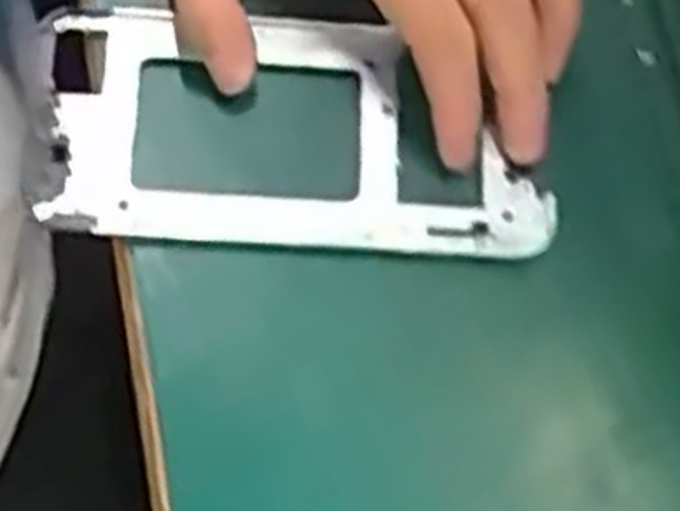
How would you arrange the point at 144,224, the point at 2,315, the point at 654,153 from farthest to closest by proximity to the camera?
1. the point at 2,315
2. the point at 654,153
3. the point at 144,224

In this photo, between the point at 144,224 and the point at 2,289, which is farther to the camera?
the point at 2,289

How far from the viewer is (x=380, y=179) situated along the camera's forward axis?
377 millimetres

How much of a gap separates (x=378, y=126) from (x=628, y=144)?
8.4 cm

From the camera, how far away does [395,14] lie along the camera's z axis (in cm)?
36.7

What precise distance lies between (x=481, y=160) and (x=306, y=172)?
54mm

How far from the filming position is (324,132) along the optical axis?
38.0 cm

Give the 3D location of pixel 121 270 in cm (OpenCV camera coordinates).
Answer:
(-6.5, 0.4, 36.3)

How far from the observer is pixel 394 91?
0.386 meters

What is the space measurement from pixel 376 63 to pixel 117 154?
0.086 metres

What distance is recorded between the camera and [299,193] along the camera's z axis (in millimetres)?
374

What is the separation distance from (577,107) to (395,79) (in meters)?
0.068

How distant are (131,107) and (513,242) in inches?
4.83

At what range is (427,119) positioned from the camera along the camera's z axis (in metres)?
0.380

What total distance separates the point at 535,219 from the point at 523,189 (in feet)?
0.033

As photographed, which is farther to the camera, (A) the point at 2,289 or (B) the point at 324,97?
(A) the point at 2,289

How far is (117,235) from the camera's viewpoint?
0.363 m

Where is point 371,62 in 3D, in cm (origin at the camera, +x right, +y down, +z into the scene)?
(1.0, -6.1, 38.7)

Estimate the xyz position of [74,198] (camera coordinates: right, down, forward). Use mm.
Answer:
(-79, -17, 362)

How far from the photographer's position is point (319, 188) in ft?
1.230

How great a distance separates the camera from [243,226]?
1.205 feet

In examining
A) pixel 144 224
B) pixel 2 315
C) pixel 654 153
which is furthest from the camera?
pixel 2 315
